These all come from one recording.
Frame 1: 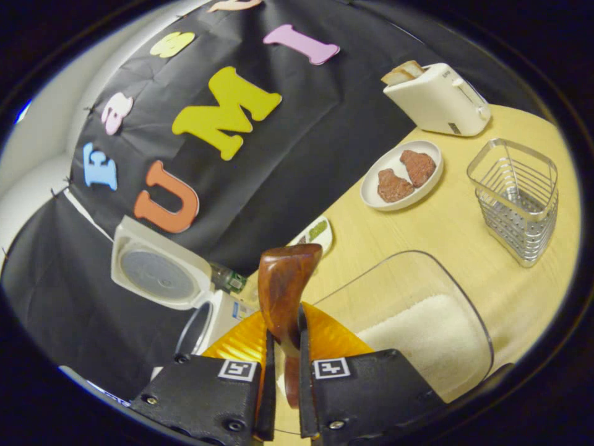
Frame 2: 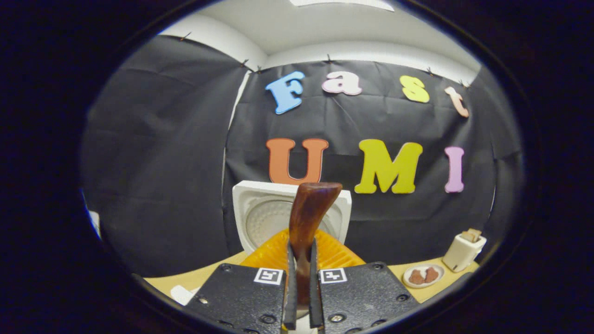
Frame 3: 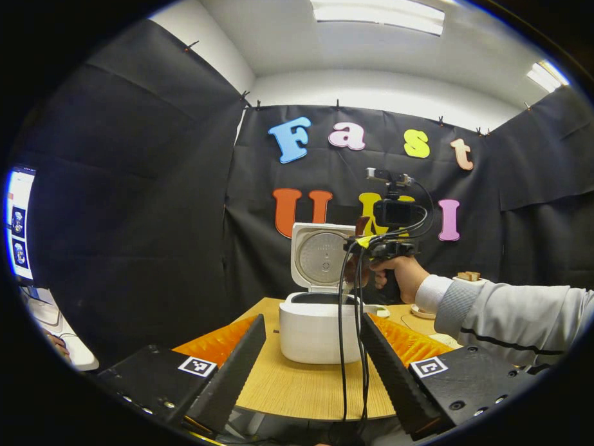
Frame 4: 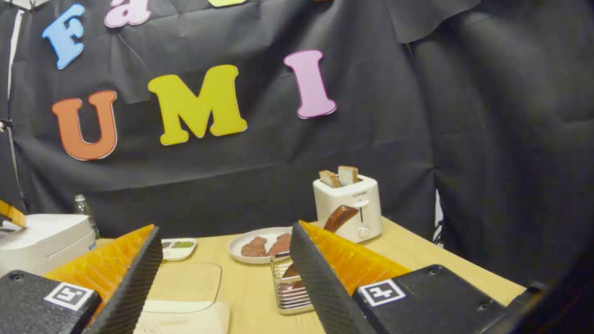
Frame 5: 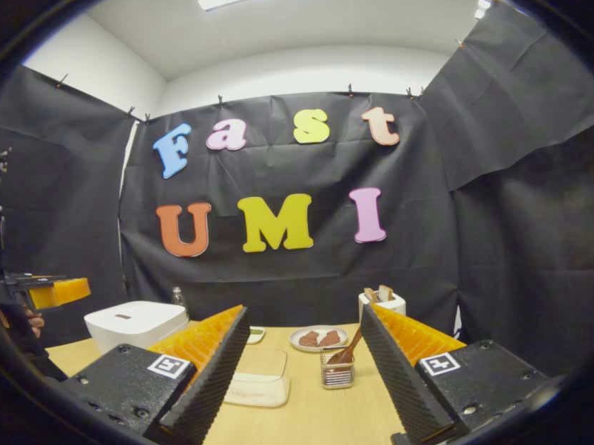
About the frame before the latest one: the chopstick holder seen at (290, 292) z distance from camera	362mm
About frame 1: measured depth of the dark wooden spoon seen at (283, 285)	88mm
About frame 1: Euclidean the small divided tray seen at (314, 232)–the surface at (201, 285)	334mm
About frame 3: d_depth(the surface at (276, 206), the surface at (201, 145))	230mm
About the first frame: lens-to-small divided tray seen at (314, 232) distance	550mm
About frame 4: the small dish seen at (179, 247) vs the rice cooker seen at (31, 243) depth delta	435mm
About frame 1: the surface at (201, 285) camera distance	357mm
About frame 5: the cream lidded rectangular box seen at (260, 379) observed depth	448mm
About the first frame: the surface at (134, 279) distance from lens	326mm
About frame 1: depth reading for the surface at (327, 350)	77mm
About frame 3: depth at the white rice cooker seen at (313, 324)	352mm
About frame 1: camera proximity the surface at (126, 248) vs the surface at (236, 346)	the surface at (236, 346)
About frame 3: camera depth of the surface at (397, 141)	1019mm
